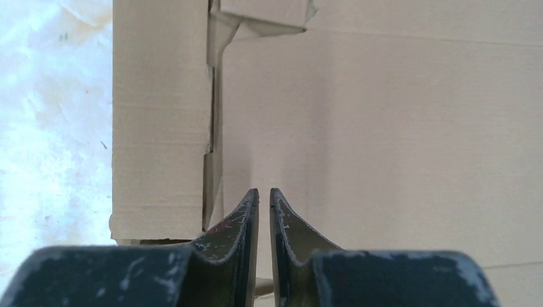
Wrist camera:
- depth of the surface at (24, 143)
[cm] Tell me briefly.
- In camera coordinates, the surface at (24, 143) has a depth of 20.0 cm.
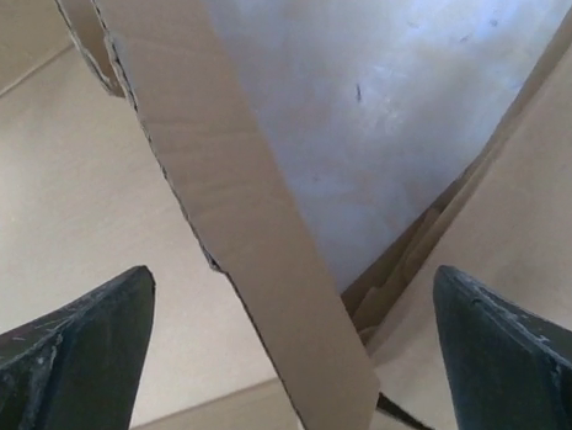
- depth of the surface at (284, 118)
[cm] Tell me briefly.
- In camera coordinates, the surface at (284, 118) has a depth of 22.3 cm.
